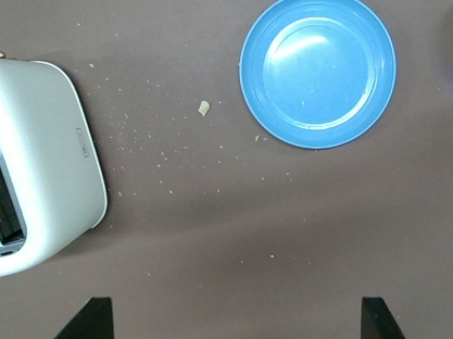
Question: If the end effector wanted to touch the toaster seen at (9,117), how should it shift along each of its own axes? Reply in plain English.
Answer: Go 238 mm left, 69 mm up and 246 mm forward.

Question: State the up/down offset of the plate seen at (318,65) from the gripper's pointing line in the gripper frame. Reply in plain English.
Answer: It's 133 mm up.

Question: You're trying to reach the plate seen at (318,65). Move left or right? Reply in plain English.
Answer: Right, as far as I can tell.

Question: How far in front of the end effector tip, along its axis, is the plate seen at (318,65)? Reply in plain English.
Answer: 393 mm ahead.

